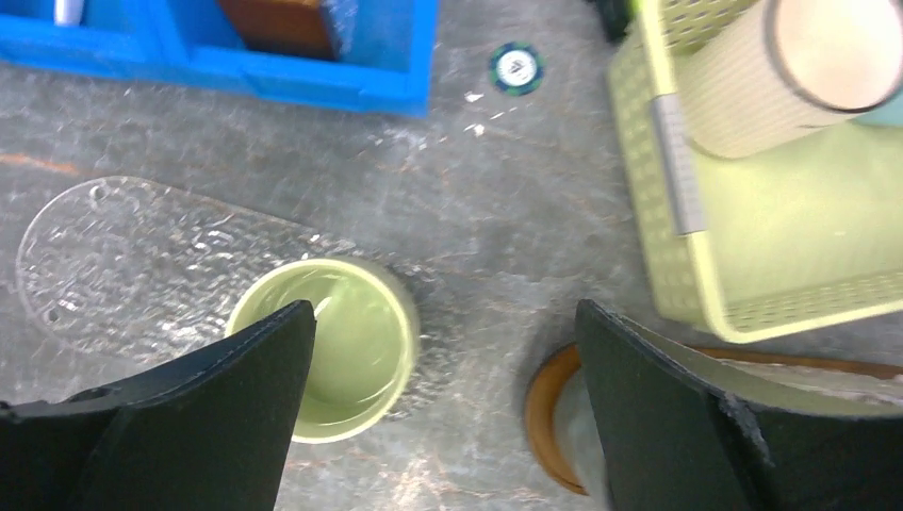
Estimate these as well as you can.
<question>Give me the range from the camera to the poker chip at (515,63).
A. 13 inches B. 20 inches</question>
<answer>A</answer>
<question>Give me the range from the camera to the green basket at (772,226).
A. 13 inches B. 9 inches C. 6 inches</question>
<answer>A</answer>
<question>The green basket at (772,226), relative to the gripper: left side or right side?
A. left B. right</question>
<answer>B</answer>
<question>In order to align with the poker chip at (515,63), should the arm translate left or right?
A. right B. left</question>
<answer>A</answer>
